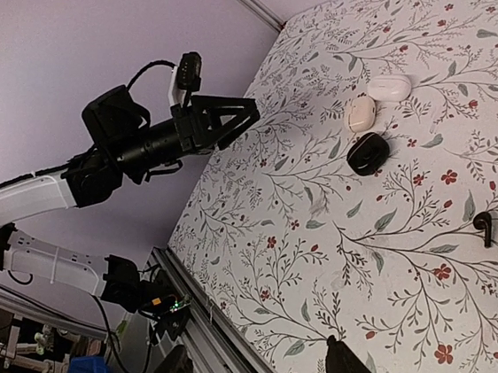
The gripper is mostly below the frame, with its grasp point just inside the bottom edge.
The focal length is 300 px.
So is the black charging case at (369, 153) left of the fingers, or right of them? right
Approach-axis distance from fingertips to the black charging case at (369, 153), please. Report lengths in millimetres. 260 mm
